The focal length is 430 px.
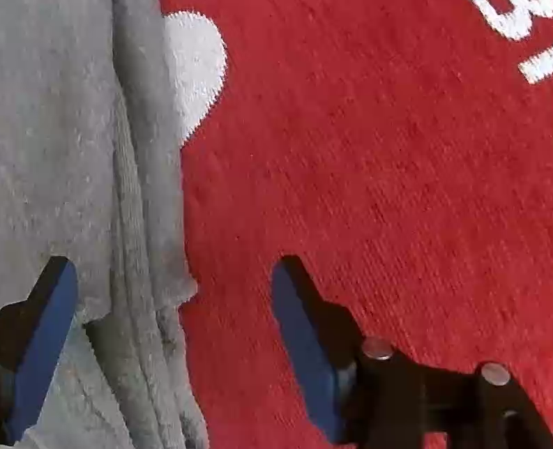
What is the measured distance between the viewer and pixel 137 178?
0.139 m

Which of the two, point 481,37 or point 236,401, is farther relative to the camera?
point 236,401

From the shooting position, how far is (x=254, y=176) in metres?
0.149

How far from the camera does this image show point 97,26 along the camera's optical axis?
127 mm

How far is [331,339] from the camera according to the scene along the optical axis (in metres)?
0.090

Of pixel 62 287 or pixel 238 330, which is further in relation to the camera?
pixel 238 330

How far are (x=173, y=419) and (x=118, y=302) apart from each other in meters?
0.050

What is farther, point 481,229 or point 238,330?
point 238,330

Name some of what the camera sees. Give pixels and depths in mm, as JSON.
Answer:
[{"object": "garment", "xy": [15, 127], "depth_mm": 133}]

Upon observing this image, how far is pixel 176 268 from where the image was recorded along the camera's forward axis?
0.154 metres

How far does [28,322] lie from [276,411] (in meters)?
0.105

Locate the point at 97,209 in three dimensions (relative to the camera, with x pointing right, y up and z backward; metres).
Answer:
(-0.056, 0.004, -0.126)

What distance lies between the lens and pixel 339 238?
0.141 meters

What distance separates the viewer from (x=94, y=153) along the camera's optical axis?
0.126 metres

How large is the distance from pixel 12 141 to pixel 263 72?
0.317 ft

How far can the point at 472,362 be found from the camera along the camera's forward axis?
12.8cm

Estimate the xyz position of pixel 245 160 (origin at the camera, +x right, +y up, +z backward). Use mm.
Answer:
(-11, 22, -150)

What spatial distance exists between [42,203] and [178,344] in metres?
0.075
